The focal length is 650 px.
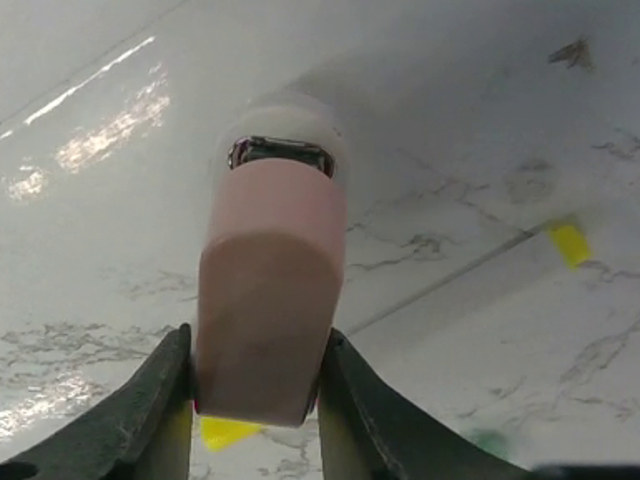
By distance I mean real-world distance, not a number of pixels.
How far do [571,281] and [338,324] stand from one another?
2.56 inches

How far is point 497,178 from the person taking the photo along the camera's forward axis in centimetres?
16.6

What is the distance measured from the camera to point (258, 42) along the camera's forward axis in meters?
0.14

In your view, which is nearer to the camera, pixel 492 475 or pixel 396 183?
pixel 492 475

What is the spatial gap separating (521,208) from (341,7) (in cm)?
7.0

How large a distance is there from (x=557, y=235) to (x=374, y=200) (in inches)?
1.87

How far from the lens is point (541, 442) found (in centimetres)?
21.9

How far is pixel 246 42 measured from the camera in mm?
144

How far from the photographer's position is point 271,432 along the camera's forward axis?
0.685 feet

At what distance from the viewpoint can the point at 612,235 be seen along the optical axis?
17.8cm

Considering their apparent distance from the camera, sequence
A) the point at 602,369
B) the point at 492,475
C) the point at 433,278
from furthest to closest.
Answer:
the point at 602,369, the point at 433,278, the point at 492,475

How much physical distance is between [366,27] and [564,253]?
0.247ft

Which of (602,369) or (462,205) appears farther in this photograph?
(602,369)

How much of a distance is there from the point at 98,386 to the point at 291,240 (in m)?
0.12

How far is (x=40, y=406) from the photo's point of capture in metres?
0.20

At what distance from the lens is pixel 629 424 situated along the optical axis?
21.7 centimetres

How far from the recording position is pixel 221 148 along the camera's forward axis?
0.501 feet

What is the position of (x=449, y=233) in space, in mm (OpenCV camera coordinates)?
(34, -2, 174)

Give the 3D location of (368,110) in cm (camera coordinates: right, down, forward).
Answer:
(1.1, -3.0, 15.5)

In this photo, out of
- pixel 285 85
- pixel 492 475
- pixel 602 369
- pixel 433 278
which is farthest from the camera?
pixel 602 369

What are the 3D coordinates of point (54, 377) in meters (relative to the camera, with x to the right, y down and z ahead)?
(-0.081, 0.042, 0.191)

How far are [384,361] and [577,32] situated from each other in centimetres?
10.1
